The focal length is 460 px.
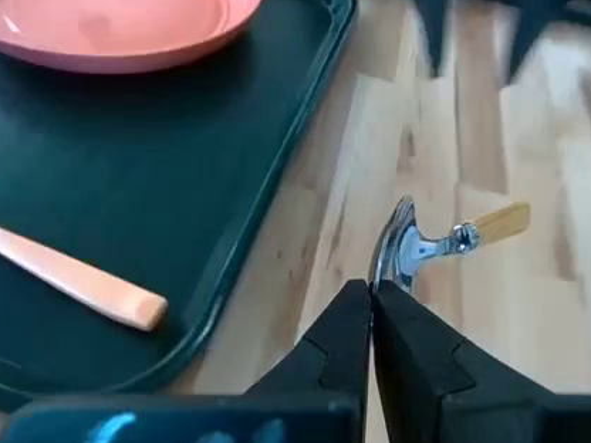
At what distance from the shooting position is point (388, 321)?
8.3 cm

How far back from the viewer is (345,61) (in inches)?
16.36

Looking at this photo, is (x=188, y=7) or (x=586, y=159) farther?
(x=188, y=7)

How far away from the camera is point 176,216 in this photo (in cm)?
29.1

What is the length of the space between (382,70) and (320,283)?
23.3cm

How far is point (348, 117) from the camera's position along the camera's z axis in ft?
1.210

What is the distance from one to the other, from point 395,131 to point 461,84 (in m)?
0.106

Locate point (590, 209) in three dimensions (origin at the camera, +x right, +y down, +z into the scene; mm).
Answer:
(229, -9, 339)

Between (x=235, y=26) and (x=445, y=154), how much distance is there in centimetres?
19.2

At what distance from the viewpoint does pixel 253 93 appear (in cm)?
37.2

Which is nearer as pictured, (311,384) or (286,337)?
(311,384)

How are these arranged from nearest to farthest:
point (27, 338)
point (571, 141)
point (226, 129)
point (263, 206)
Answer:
point (27, 338) → point (263, 206) → point (226, 129) → point (571, 141)

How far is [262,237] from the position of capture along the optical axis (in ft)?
0.953

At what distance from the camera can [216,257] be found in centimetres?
27.4

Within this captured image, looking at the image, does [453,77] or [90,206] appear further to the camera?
[453,77]

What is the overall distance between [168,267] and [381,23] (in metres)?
0.342

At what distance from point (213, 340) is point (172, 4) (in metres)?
0.322

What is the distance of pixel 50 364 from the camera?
22.9 cm

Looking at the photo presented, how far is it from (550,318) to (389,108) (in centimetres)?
20.6

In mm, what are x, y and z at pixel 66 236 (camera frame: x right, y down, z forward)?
(-131, 9, 274)

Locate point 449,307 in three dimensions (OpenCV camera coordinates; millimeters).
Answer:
(94, 53, 274)

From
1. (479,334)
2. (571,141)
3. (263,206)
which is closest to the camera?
(479,334)

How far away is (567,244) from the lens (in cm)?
31.4
